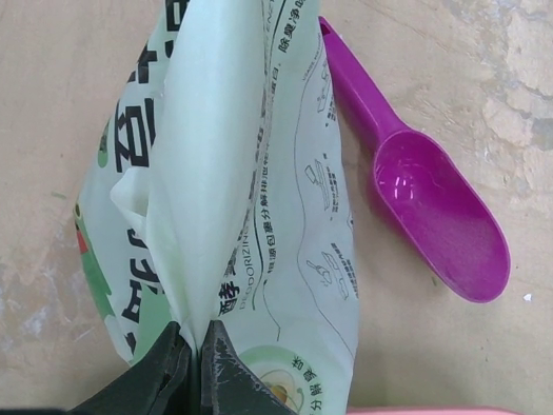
> The bag at (x=214, y=213), left or right of the fingertips, and how much?
Right 0.005 m
> The scoop at (x=428, y=202), left or right of the fingertips, and how much?
A: left 0.152 m
B: right 0.152 m
B
> Looking down the gripper's axis, how far ahead of the tips is the bag at (x=214, y=213)?
A: 0.024 m
B: 0.012 m
B
